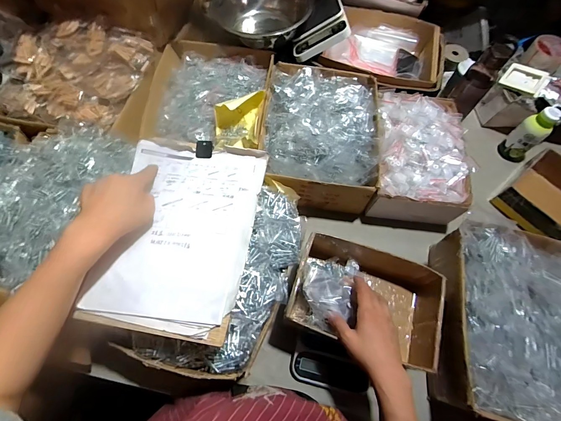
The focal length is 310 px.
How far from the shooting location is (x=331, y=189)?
630 mm

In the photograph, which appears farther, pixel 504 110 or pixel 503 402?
pixel 504 110

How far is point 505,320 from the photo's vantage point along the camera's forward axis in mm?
502

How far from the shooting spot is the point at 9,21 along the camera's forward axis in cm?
76.7

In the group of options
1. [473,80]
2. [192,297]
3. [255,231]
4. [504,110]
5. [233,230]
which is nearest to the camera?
[192,297]

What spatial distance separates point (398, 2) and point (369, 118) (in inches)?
14.32

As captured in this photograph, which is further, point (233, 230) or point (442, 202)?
point (442, 202)

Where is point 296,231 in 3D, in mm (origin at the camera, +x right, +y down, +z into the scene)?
(28, 37, 538)

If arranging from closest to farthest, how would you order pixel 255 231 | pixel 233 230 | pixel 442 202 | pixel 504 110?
pixel 233 230 < pixel 255 231 < pixel 442 202 < pixel 504 110

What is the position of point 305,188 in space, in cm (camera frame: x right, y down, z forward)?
(5.0, -4.5, 62.4)

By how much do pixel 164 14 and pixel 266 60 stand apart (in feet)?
0.858

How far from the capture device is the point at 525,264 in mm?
537

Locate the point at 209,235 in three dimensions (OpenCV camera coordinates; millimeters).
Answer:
(-111, 39, 476)

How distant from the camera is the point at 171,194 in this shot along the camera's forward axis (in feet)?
1.646

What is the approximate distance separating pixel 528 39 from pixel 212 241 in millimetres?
920

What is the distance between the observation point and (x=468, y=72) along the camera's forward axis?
2.254 ft

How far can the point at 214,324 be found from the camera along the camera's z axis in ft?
1.353

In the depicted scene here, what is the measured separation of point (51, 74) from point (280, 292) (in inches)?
25.84

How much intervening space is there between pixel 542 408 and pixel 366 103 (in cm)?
61.9

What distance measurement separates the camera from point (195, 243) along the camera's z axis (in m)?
0.471

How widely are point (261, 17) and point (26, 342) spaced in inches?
32.66

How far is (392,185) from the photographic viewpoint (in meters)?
0.628
